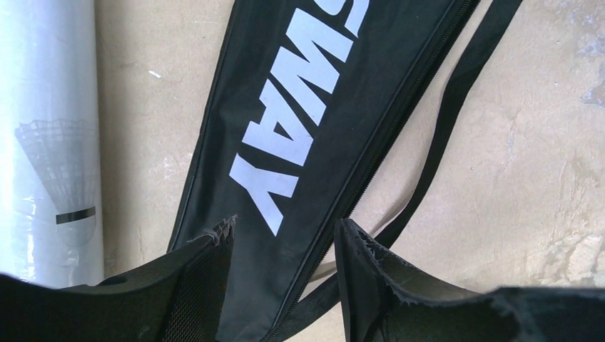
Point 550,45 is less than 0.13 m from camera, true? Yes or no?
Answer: no
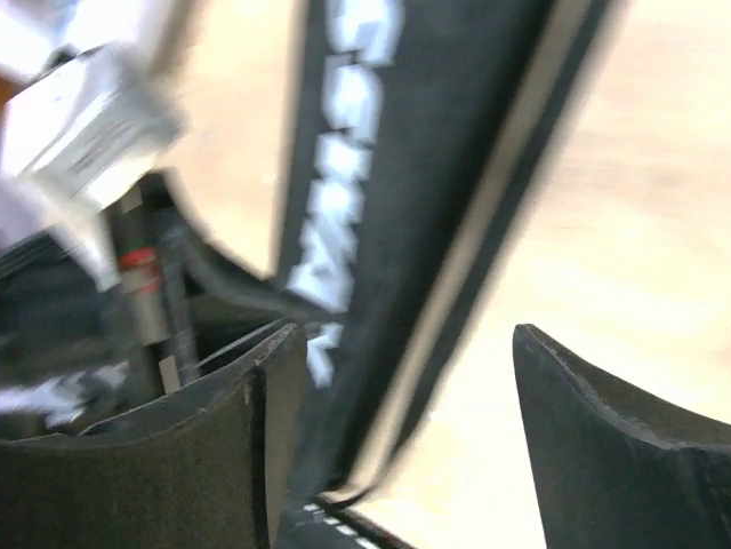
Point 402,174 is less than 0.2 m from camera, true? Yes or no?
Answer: no
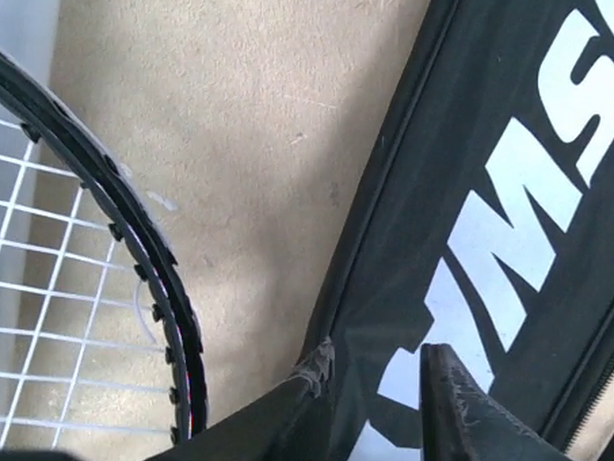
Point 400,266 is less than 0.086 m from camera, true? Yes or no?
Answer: no
